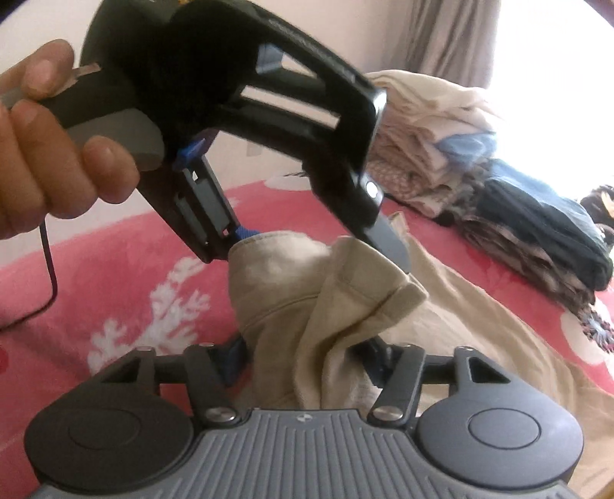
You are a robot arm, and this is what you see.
Less than 9.5 centimetres between the lens and the bed located at 115,269?
A) Yes
B) No

B)

What depth does the camera see the garment located at 441,319 at?
A) 18.1 centimetres
B) 9.4 centimetres

A)

How far does the camera sit from the surface at 196,145?
A) 16.4 centimetres
B) 9.7 centimetres

B)

What distance is the surface at 83,164 from the camera at?
A) 2.9 centimetres
B) 6.3 centimetres
C) 1.3 centimetres

B)

